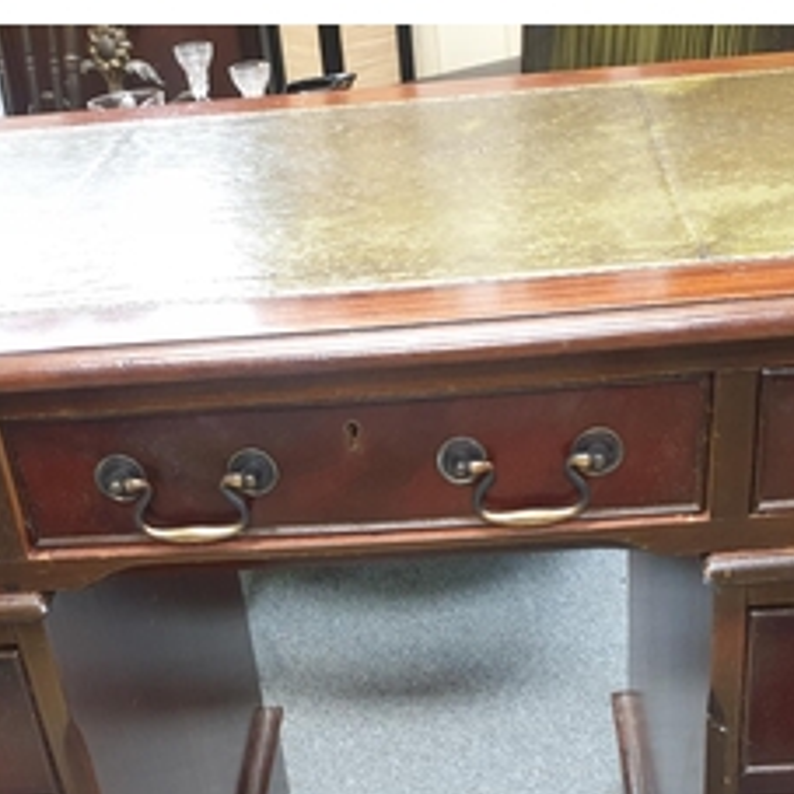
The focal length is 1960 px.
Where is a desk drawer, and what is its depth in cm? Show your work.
Pixel: (362, 463)
Endpoints: (19, 484), (704, 449)
Size in the image = sqrt((704 - 19)^2 + (484 - 449)^2) = 686 px
Actual size ≈ 45.0 cm
Depth = focal length * actual size / size in the image = 1960 * 45.0 / 686 = 128.6 cm
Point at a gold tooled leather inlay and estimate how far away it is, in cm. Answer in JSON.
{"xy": [383, 201], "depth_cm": 140.2}
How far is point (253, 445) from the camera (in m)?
1.28
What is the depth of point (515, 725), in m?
2.23
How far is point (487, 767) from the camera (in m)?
2.16
